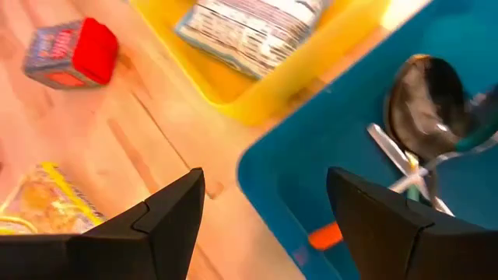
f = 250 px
Prompt: Tell me how far the end effector's fingertips are from the dark spoon at pixel (x=424, y=98).
Response: 5.3 in

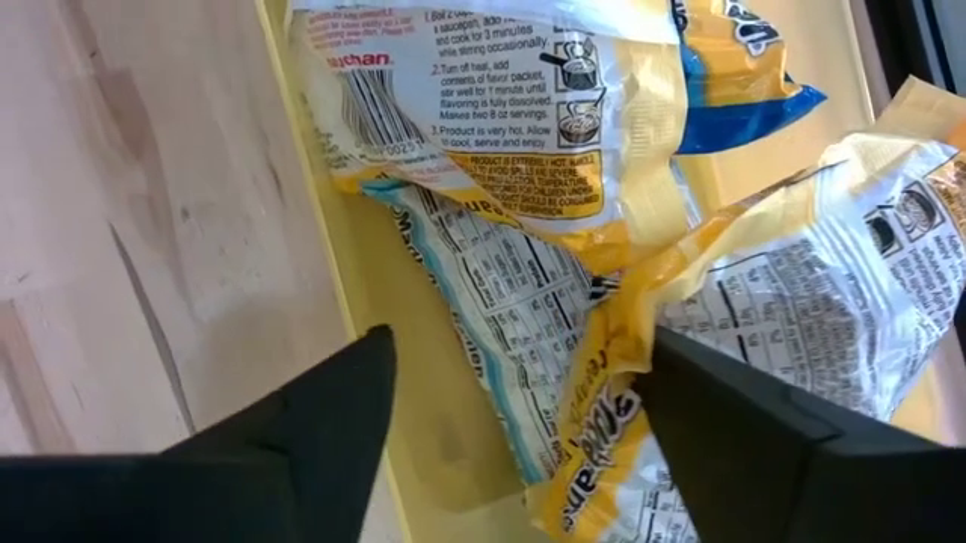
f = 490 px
Prompt: Tell me how far the end effector's fingertips are from the noodle packets at pixel (x=498, y=151).
Response: 1.7 in

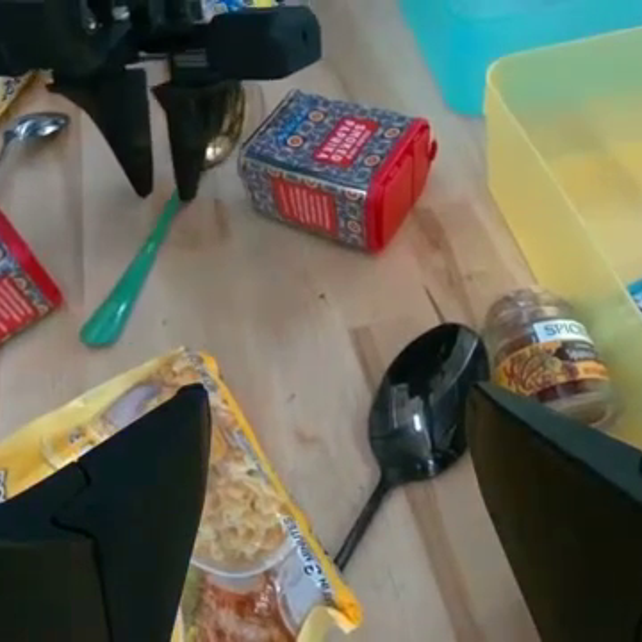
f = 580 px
Prompt: Tell me how far the end effector's fingertips are from the red box at pixel (x=336, y=152).
Response: 8.3 in

